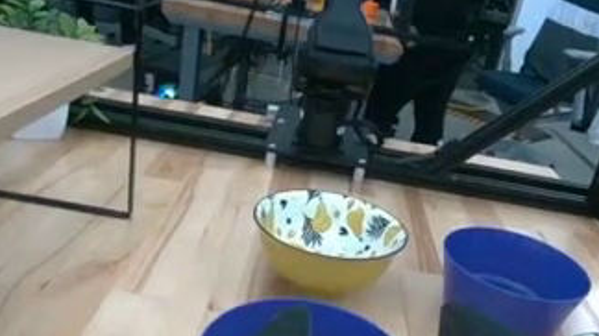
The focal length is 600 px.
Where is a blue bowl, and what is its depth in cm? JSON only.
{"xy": [525, 300], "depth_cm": 45.3}
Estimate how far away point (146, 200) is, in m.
0.59
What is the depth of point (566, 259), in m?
0.52
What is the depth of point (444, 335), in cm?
10.3
